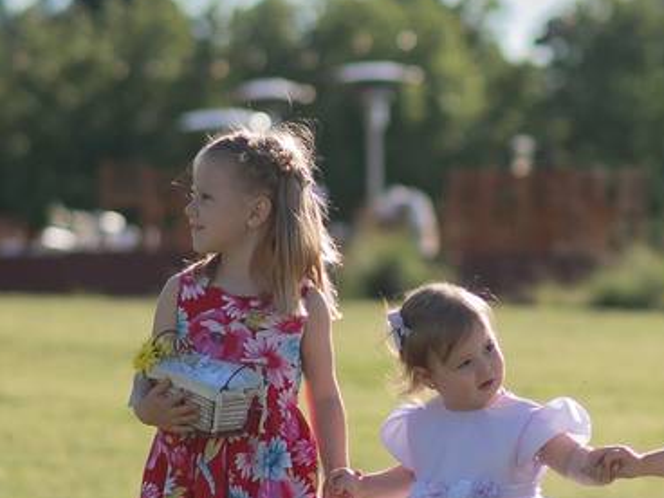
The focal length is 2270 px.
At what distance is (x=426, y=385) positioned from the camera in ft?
20.2

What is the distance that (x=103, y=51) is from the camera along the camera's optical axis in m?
59.2

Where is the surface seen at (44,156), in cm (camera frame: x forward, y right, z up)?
(5982, -747, 240)

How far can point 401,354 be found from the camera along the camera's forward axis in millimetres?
6095

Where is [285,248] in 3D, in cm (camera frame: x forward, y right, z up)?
(628, -13, 0)

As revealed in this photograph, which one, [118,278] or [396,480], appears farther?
[118,278]

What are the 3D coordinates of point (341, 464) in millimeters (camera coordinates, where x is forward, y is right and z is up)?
(6281, 27, -597)

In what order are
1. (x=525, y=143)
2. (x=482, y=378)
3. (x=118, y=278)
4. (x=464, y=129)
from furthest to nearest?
(x=464, y=129) → (x=525, y=143) → (x=118, y=278) → (x=482, y=378)

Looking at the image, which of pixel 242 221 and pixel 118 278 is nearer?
pixel 242 221

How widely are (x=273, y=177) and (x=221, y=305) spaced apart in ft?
1.26

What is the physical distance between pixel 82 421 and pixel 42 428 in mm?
525

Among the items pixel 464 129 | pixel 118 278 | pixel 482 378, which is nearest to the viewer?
pixel 482 378

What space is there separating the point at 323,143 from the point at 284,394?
156 ft

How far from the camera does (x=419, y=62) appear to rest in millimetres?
56862

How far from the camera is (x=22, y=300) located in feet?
80.0

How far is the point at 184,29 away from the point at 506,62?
8.36 metres

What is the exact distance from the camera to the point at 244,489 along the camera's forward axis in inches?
245

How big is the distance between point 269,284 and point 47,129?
5394cm

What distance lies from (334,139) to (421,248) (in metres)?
24.6

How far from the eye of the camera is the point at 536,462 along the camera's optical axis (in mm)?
6022

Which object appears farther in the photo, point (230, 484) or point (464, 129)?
point (464, 129)

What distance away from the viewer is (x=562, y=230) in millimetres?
33123

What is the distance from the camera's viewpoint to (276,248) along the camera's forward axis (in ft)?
20.7
